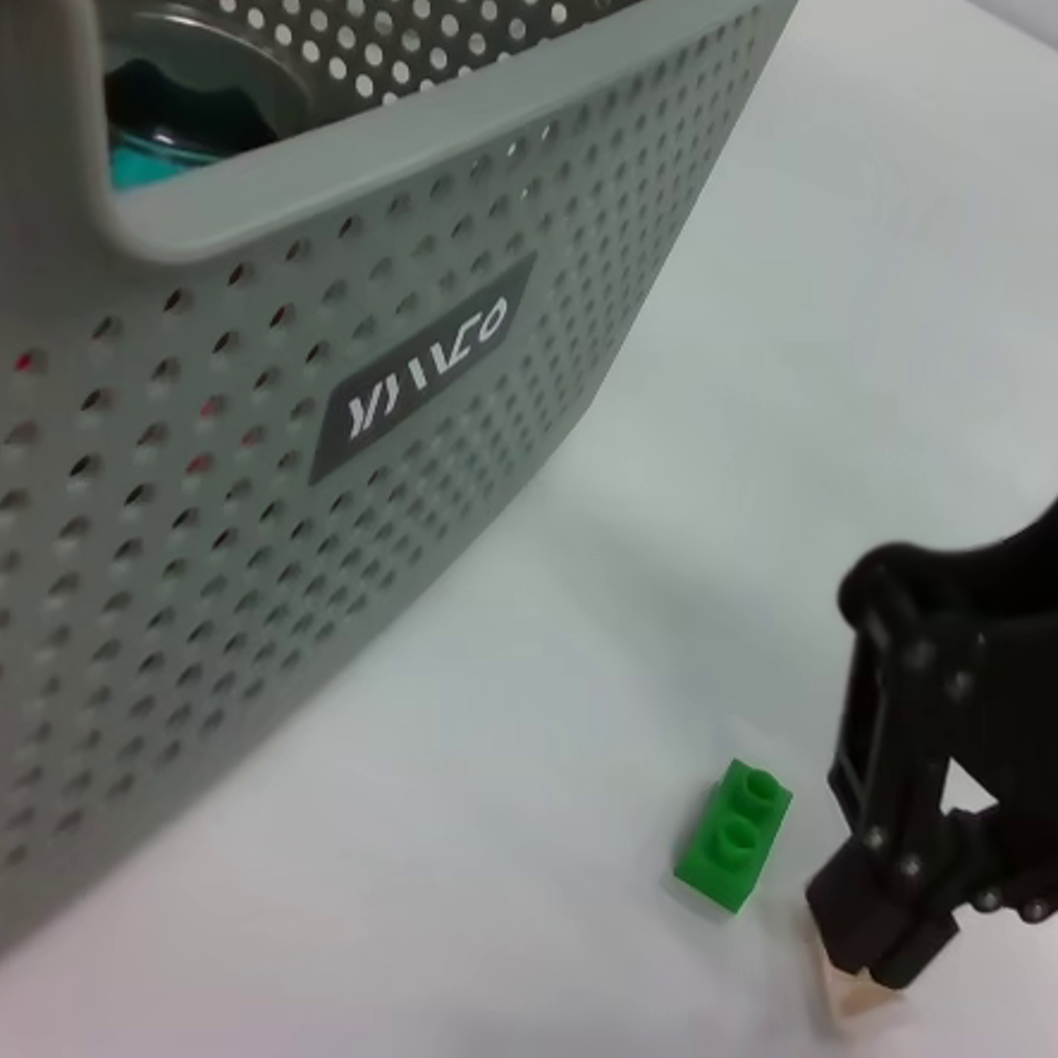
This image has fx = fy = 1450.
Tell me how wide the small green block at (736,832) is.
16 millimeters
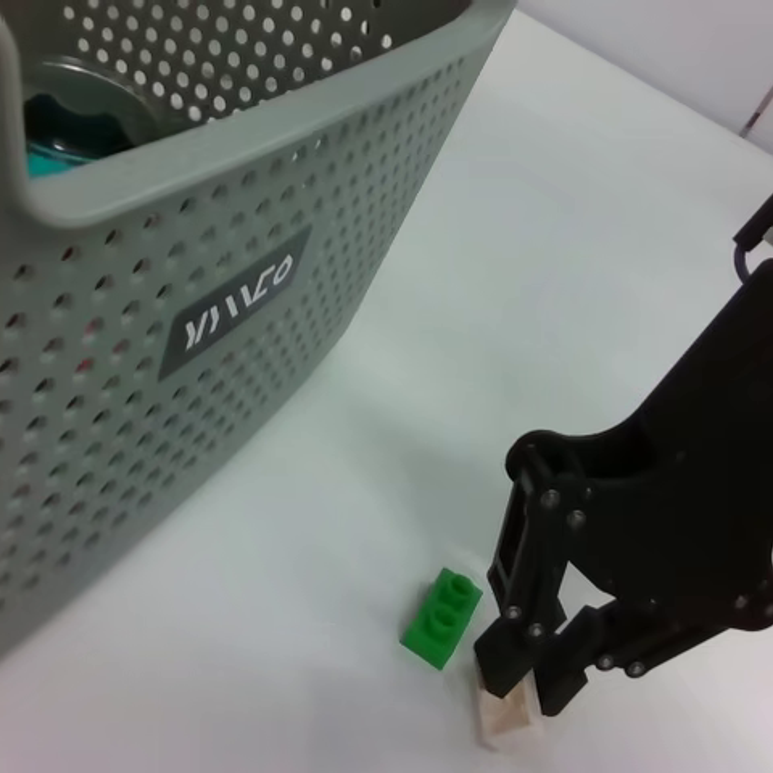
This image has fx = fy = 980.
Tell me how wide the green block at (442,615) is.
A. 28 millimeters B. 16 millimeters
B. 16 millimeters
